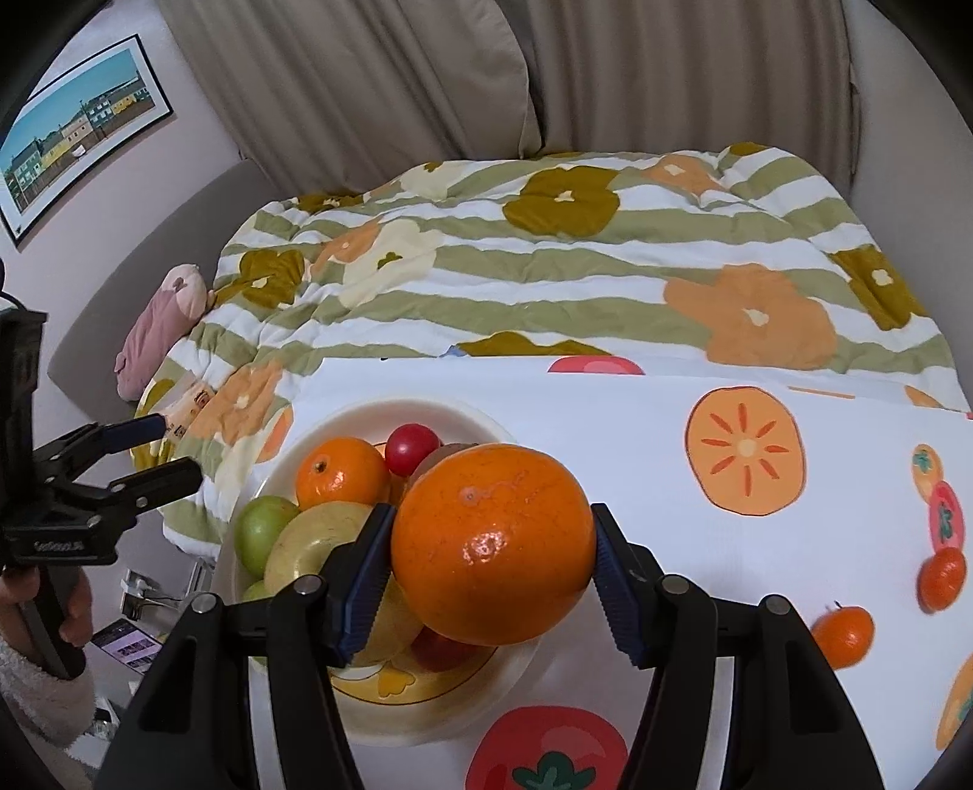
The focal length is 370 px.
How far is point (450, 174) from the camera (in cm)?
89.6
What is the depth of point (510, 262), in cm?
63.0
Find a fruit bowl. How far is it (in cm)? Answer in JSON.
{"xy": [396, 703], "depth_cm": 14.3}
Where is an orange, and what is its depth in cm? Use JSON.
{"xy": [494, 530], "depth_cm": 9.2}
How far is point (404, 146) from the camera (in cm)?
96.7
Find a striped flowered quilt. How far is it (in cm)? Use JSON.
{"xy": [731, 256], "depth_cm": 47.8}
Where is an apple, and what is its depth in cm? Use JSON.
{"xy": [410, 442], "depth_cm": 20.3}
